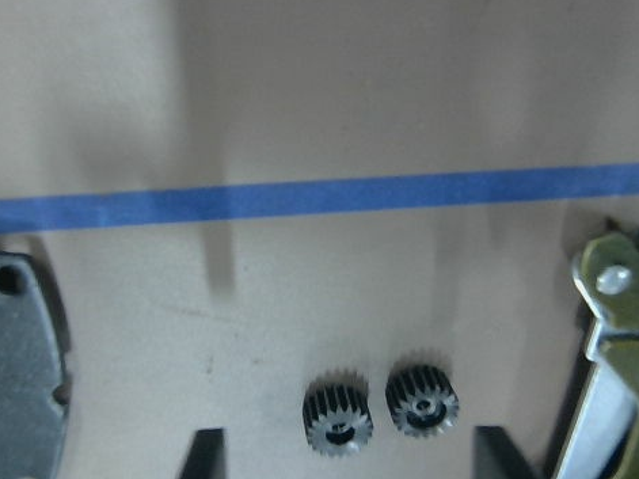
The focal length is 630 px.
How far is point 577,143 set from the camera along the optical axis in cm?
17.5

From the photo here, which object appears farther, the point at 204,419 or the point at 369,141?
the point at 204,419

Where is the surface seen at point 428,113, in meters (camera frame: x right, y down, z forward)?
(0.028, -0.033, 0.165)

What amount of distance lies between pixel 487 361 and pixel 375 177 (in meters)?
0.078

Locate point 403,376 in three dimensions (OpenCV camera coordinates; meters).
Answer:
(0.027, 0.044, 0.204)

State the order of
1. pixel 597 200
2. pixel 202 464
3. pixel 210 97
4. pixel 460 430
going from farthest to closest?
pixel 460 430 → pixel 597 200 → pixel 210 97 → pixel 202 464

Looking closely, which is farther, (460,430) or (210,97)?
(460,430)

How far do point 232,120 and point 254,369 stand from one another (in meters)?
0.081

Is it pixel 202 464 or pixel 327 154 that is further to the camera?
pixel 327 154

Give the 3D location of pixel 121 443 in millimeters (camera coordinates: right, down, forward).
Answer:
(-64, 66, 203)

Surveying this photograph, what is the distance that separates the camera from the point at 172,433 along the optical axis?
204 millimetres

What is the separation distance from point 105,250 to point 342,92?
77 millimetres

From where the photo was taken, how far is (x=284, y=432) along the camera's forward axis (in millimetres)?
211

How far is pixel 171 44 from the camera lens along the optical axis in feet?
0.486

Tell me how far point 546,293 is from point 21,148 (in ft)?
0.511

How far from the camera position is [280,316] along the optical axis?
18.9 centimetres

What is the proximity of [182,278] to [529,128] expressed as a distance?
0.104 m

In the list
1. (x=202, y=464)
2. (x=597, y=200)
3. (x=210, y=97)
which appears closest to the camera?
(x=202, y=464)

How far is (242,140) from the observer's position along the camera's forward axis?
0.162 meters

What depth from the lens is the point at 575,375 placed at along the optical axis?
0.214 meters

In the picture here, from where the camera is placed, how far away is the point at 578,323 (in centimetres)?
20.5

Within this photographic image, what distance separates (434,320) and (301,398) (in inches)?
1.96

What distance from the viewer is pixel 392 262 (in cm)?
18.5
